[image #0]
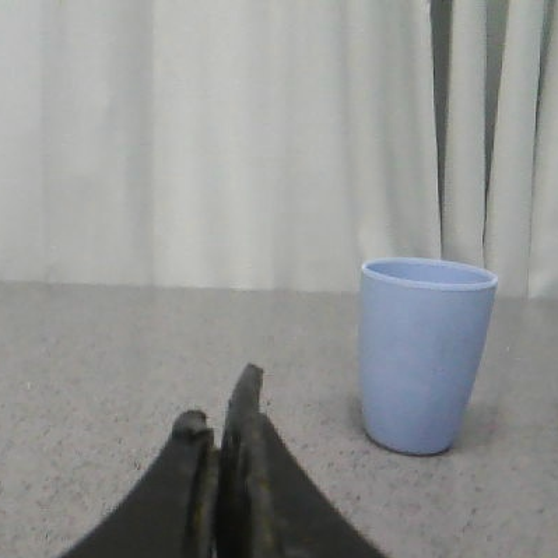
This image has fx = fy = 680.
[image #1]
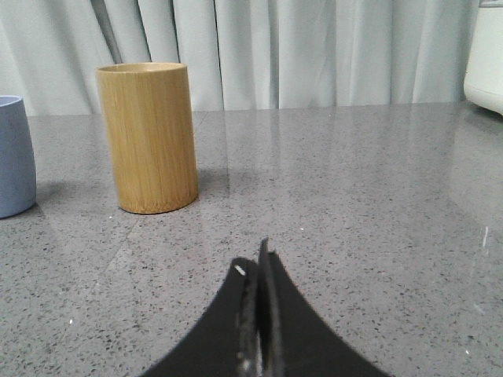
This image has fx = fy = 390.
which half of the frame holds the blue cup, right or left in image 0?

Right.

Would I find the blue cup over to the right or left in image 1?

Left.

